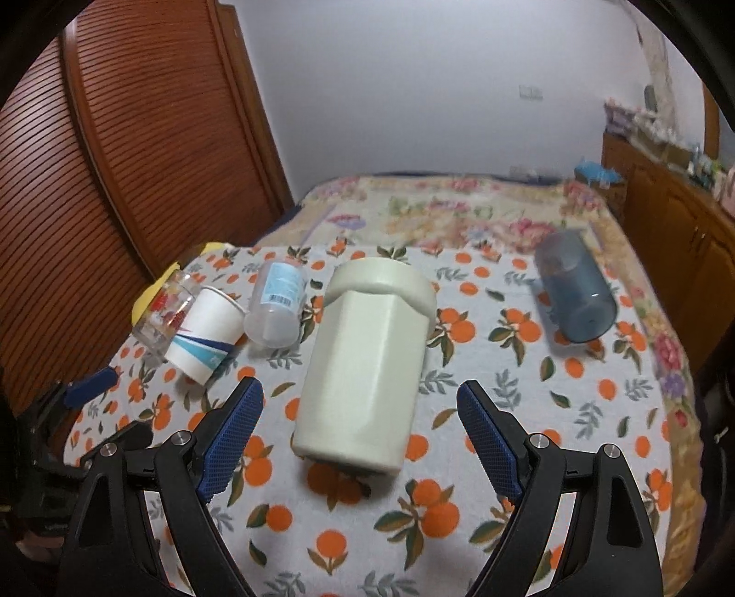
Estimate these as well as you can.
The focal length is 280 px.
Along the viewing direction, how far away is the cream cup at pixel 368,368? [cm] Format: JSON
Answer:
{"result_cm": 15.5}
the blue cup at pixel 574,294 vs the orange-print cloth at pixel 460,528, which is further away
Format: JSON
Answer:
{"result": "blue cup"}
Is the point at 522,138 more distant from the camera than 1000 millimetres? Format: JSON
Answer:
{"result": true}
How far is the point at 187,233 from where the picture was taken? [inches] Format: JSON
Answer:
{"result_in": 32.4}
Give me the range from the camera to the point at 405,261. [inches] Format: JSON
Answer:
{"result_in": 13.3}
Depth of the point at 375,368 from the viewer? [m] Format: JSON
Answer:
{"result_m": 0.155}
